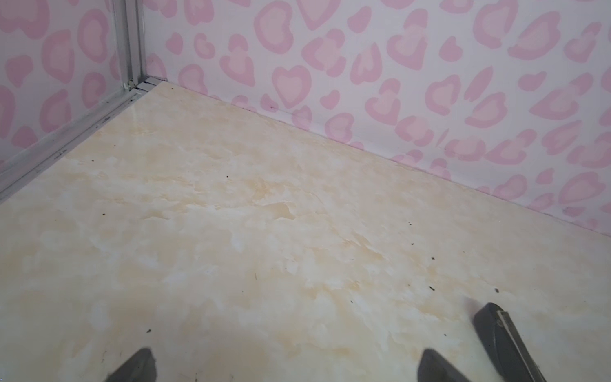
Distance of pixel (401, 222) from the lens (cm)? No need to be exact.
I'd estimate 42 centimetres.
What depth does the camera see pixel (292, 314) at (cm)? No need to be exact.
26 centimetres, roughly.
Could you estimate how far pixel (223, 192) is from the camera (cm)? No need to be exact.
I'd estimate 35 centimetres.
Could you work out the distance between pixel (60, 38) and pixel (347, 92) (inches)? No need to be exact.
17 inches or so.
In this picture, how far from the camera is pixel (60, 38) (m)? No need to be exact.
It's roughly 0.36 metres from the lens.
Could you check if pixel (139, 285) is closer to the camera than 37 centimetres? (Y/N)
Y
